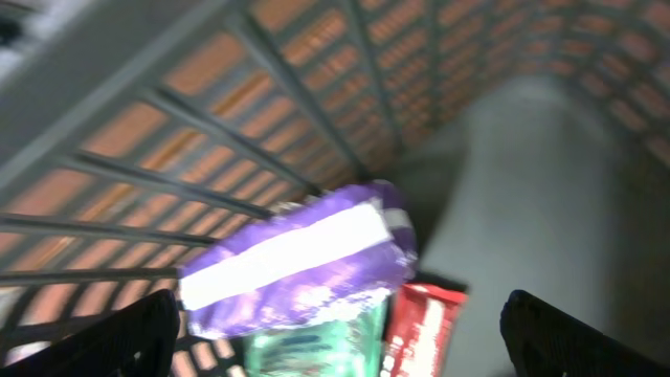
Operator: How far does the hand have to reach forward to get level with the teal packet seen at x=333, y=349? In millimetres, please. No need to be exact. Spell it out.
Robot: one hundred millimetres
Operator: How much farther forward along the approach axis is the red packet seen at x=426, y=307 than the fingertips? In millimetres, please. No need to be exact. Spell it out.
Robot: one hundred thirty-one millimetres
Operator: Which side would I find the red packet seen at x=426, y=307 on relative to my fingers, left or right?
Robot: right
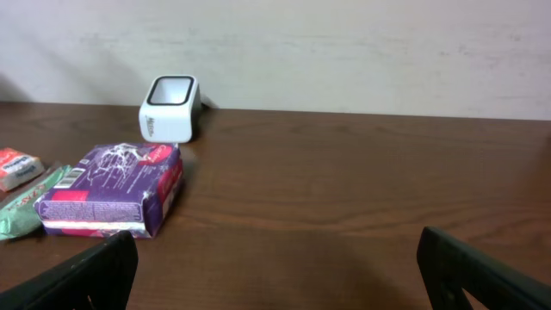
Operator: How far does the hand have to reach forward to get level with the teal packet seen at x=20, y=220? In millimetres, please. No need to be exact. Spell it out.
Robot: one hundred fifty-five millimetres
Operator: Which side would I find the teal packet seen at x=20, y=220 on relative to my fingers, left or right?
Robot: left
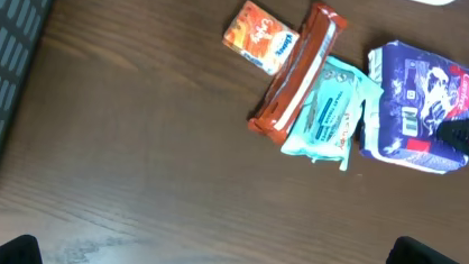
Operator: How far does the hand have to reach forward to get level with the teal packet seen at x=328, y=119? In millimetres, please. No need to be exact. Spell it out.
Robot: three hundred four millimetres
Operator: Which side would I find the orange snack packet seen at x=273, y=120 on relative to my fingers, left or right?
Robot: right
